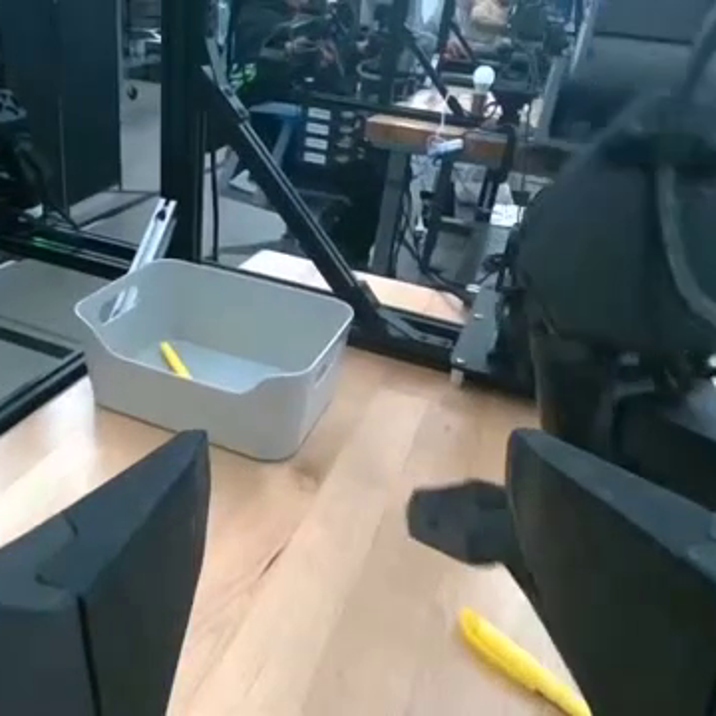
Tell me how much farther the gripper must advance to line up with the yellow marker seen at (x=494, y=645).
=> 19.4 centimeters.
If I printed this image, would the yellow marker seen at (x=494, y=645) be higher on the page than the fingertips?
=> No.
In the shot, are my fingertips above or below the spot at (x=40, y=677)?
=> Above.
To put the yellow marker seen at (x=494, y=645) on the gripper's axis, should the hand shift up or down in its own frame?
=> Down.
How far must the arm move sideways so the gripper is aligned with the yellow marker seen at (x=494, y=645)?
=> Right: 11.2 centimeters.
